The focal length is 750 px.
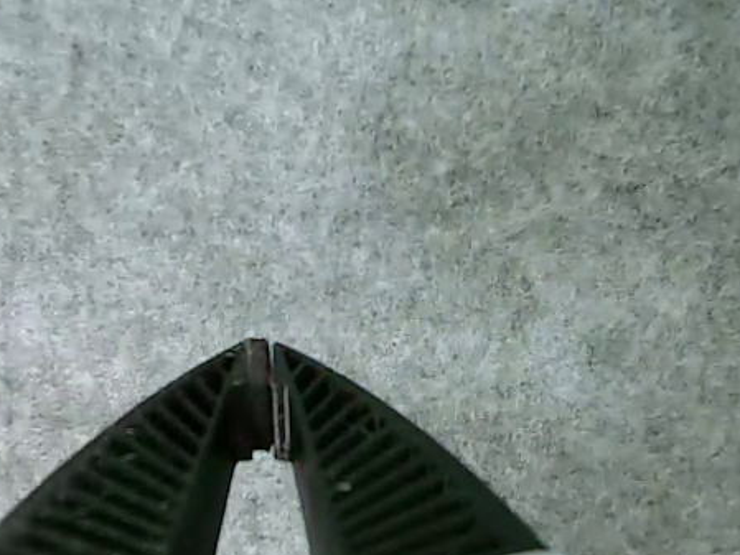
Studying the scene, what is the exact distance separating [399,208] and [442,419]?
0.175 ft

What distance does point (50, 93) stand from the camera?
15.9cm

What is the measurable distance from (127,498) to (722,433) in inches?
6.07

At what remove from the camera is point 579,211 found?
0.571ft

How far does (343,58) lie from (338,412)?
0.083 meters

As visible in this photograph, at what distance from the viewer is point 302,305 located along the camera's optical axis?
0.176 m

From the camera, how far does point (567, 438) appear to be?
190 mm

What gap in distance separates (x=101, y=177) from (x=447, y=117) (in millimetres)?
79

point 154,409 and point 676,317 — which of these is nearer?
point 154,409

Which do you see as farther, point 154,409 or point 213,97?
point 213,97

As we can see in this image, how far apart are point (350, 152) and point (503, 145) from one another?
0.111 ft

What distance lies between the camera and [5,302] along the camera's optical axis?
0.171 metres

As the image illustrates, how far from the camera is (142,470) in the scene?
0.096m

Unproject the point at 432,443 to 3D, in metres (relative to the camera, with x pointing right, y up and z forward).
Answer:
(0.008, -0.022, 0.102)

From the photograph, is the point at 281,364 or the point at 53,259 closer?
the point at 281,364

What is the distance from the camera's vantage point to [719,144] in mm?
172

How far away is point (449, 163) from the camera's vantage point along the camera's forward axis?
169mm

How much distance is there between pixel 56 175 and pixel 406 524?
0.118 m

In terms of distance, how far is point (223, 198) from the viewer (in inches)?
6.61

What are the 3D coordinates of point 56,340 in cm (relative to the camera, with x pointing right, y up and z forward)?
(-7.5, -1.5, 17.4)

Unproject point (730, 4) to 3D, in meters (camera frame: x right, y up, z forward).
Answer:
(0.076, 0.058, 0.164)
